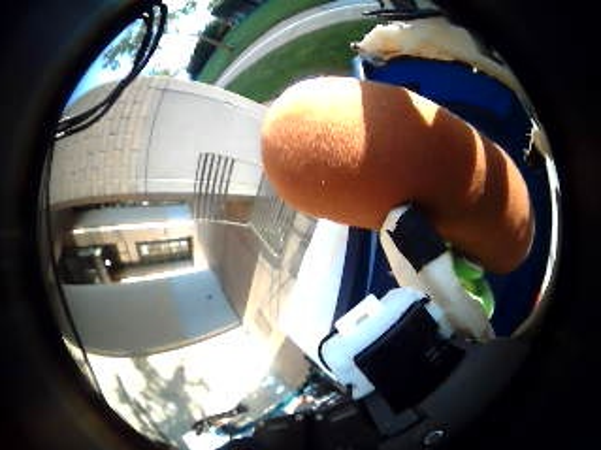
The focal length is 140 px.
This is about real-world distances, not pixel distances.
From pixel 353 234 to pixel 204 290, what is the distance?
406.4cm

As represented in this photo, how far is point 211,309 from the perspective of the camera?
2.65 metres

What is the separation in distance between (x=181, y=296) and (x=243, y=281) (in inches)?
77.33

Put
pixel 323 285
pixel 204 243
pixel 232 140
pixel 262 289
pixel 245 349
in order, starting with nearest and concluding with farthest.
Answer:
pixel 323 285
pixel 232 140
pixel 262 289
pixel 245 349
pixel 204 243

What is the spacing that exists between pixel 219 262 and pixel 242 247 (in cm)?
142.6

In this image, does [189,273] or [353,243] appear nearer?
[353,243]

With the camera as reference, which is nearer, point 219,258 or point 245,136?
point 245,136

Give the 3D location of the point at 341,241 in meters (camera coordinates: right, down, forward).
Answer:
(0.069, 0.028, 0.232)

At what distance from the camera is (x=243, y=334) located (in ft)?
8.19

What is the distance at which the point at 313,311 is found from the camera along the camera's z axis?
0.28m

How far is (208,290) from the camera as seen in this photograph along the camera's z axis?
2.98 meters

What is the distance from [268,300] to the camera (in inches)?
70.83

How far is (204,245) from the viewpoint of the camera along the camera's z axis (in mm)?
3556

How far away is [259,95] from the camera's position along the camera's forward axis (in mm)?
1765

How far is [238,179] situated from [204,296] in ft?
10.66

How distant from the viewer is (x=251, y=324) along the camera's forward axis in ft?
7.49

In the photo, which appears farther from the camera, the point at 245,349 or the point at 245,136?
the point at 245,349

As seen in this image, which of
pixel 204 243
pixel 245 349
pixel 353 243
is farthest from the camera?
pixel 204 243

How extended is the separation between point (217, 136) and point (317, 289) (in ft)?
3.87

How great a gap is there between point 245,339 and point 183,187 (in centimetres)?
316.0

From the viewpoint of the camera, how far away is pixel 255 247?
6.262 feet

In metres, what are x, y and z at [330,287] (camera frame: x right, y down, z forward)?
(0.055, 0.115, 0.249)

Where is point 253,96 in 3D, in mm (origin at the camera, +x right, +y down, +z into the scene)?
(-826, -2248, 1878)
